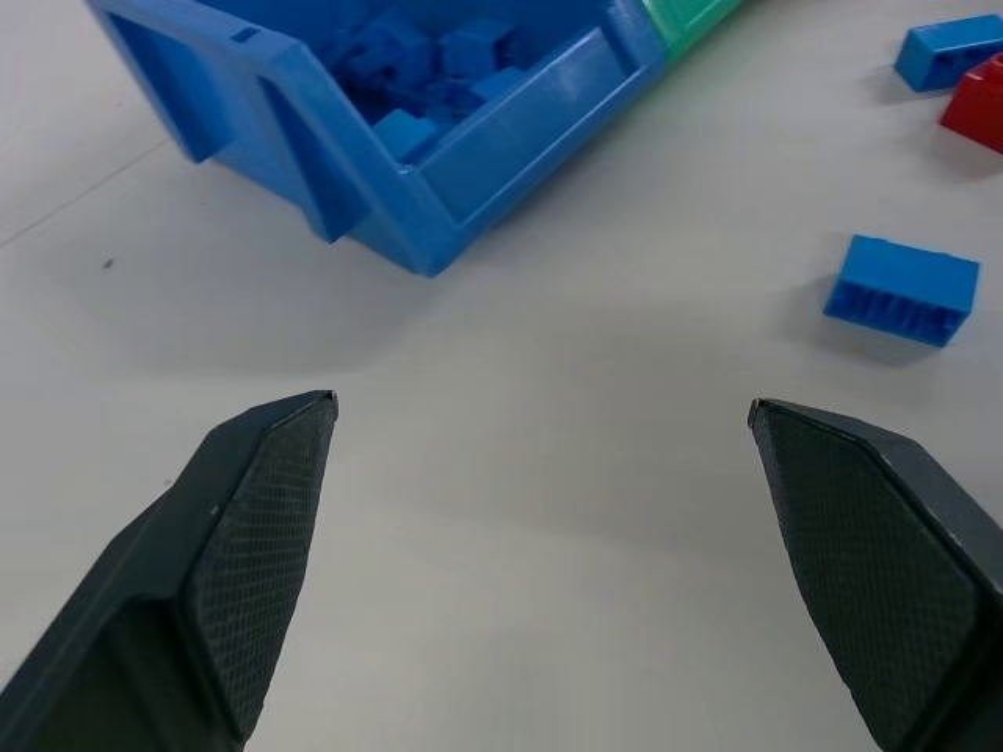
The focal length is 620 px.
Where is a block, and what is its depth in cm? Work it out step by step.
Position in the image: (903, 290)
Opposite edges: (892, 332), (915, 247)
Size in the image = sqrt((915 - 892)**2 + (332 - 247)**2) = 88 px
True size ~ 2.4 cm
Distance = focal length * true size / size in the image = 620 * 2.4 / 88 = 16.9 cm
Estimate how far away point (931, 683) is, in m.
0.062
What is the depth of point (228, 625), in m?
0.063
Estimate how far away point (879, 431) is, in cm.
7.8
